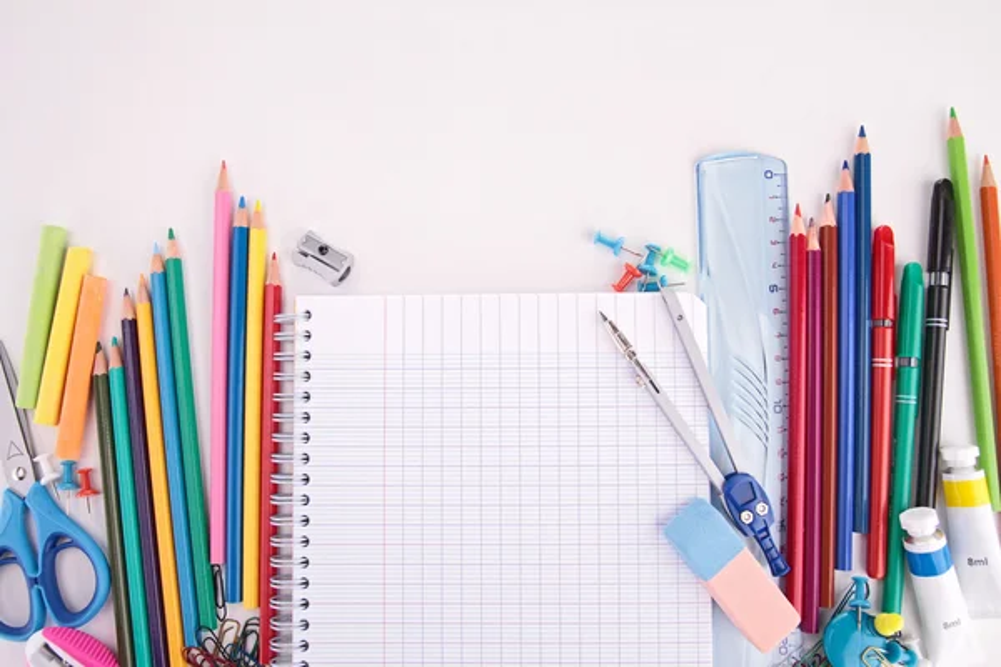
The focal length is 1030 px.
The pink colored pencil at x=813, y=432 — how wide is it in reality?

approx. 7 millimetres

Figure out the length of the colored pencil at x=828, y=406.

approx. 175 millimetres

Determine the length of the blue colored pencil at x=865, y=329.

approx. 176 millimetres

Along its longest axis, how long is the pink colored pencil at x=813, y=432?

approx. 175 millimetres

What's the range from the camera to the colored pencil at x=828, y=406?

approx. 440 millimetres

